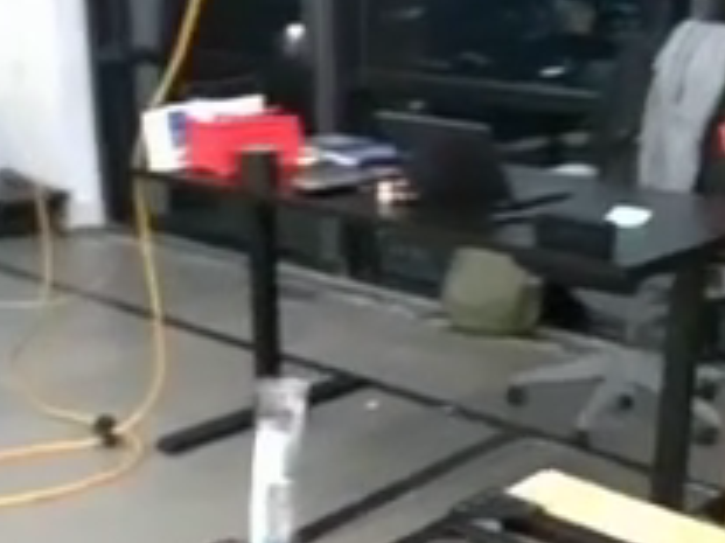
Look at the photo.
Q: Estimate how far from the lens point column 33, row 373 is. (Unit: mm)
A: Point column 33, row 373 sits about 3783 millimeters away.
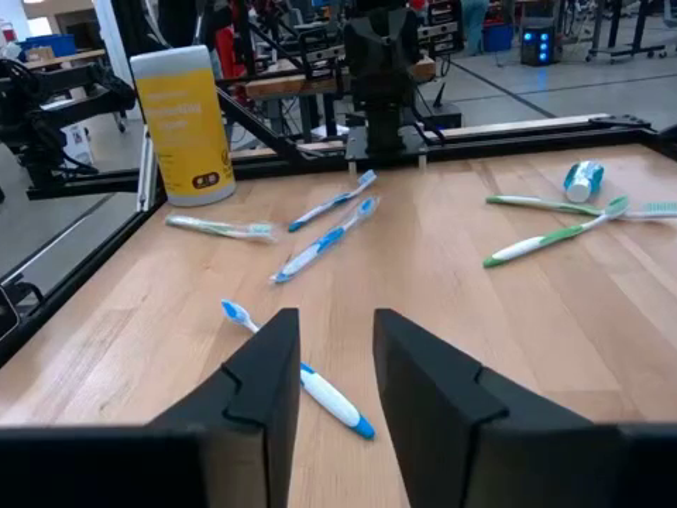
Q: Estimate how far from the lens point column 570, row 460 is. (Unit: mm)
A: Point column 570, row 460 sits about 45 millimeters away.
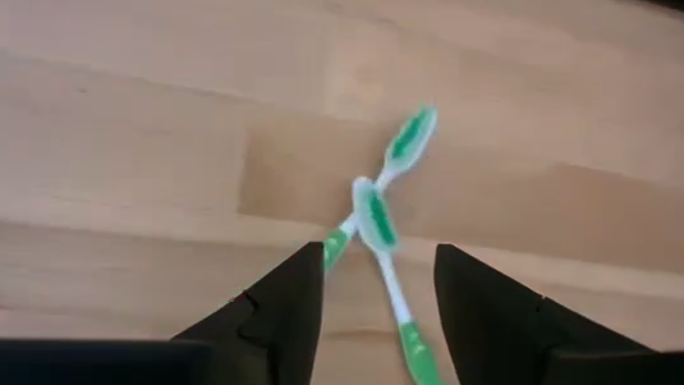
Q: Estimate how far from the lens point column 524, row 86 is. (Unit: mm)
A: Point column 524, row 86 sits about 198 millimeters away.
